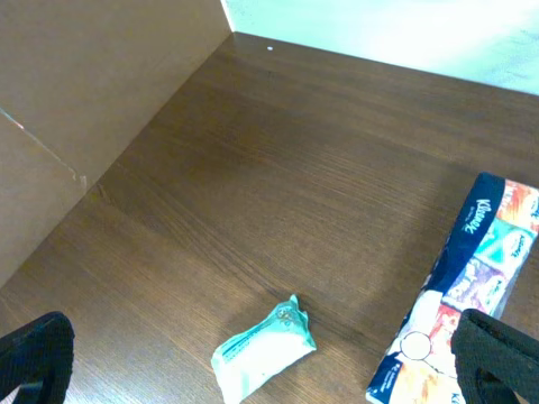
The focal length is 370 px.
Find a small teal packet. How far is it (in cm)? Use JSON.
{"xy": [259, 351], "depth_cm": 36.6}
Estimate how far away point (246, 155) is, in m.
0.56
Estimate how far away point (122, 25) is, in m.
0.54
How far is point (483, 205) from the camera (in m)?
0.38
